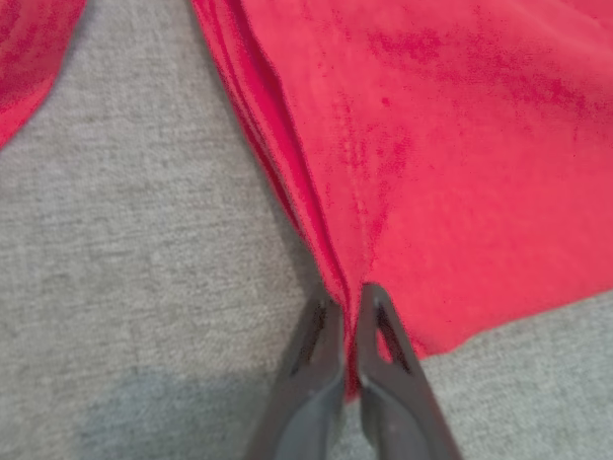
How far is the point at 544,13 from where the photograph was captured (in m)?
0.13

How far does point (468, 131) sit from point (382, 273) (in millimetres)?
43

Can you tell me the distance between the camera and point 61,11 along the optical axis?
0.10 metres

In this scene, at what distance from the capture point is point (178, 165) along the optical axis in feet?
0.35

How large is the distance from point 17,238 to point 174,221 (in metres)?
0.03

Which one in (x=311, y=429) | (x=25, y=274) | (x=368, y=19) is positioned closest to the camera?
(x=311, y=429)

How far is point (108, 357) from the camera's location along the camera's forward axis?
9.5 cm

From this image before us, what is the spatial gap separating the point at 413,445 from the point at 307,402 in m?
0.02

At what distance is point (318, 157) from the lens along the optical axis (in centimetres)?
10.5

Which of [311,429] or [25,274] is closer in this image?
[311,429]

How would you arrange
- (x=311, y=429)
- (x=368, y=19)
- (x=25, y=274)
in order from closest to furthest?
(x=311, y=429), (x=25, y=274), (x=368, y=19)

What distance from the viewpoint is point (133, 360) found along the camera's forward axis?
0.10m

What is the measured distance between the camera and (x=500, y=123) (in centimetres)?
12.2

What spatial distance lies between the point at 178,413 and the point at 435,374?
0.171 feet

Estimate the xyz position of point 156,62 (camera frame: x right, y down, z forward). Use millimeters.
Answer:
(-32, -36, 112)

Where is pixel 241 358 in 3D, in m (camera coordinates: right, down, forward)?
(-0.012, 0.025, 0.099)

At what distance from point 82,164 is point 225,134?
0.03 meters

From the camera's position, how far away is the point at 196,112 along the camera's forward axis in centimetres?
11.0

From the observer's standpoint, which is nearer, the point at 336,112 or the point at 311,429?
the point at 311,429

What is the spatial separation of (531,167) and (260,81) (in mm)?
70

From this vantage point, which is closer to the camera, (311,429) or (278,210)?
(311,429)

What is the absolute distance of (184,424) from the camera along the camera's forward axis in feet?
0.31

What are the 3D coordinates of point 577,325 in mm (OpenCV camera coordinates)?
(66, 24, 117)
